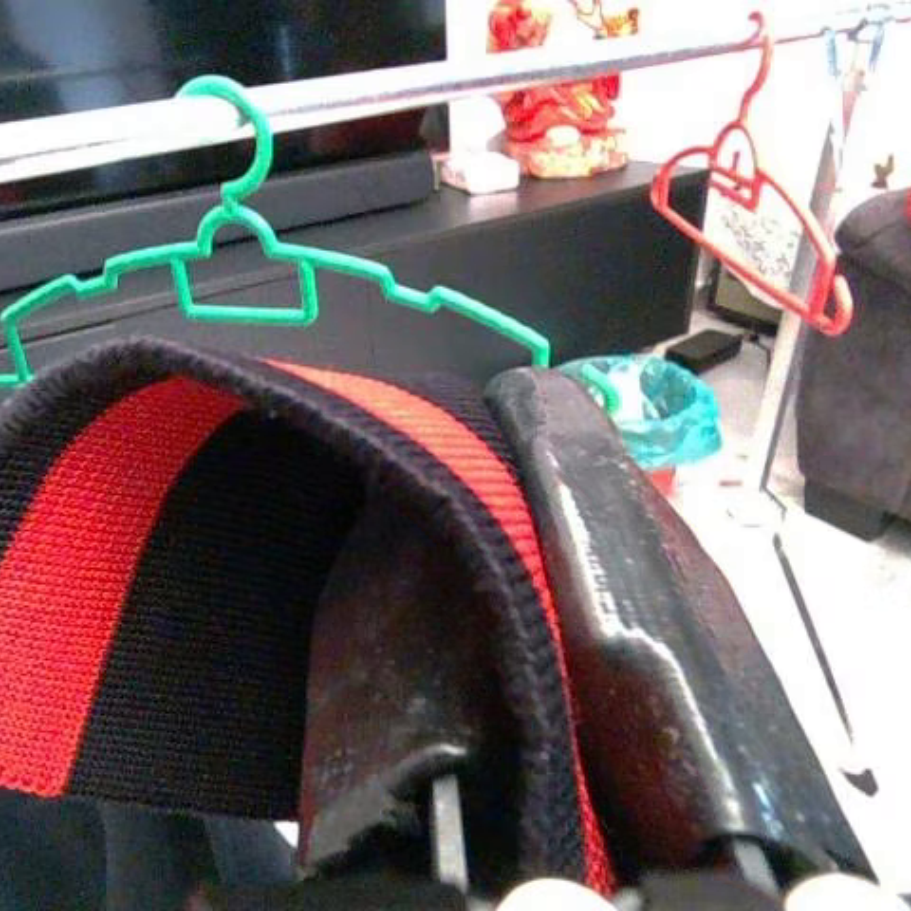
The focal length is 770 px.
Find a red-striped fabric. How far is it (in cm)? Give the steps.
Position in the image: (40, 636)
Edges: (9, 547), (125, 600)
Apparent size = sqrt((125 - 9)^2 + (600 - 547)^2) = 128 px
Actual size ≈ 1.3 cm
Depth = focal length * actual size / apparent size = 770 * 1.3 / 128 = 7.8 cm
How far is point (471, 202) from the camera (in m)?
1.271
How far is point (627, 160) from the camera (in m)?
1.473
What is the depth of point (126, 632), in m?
0.082
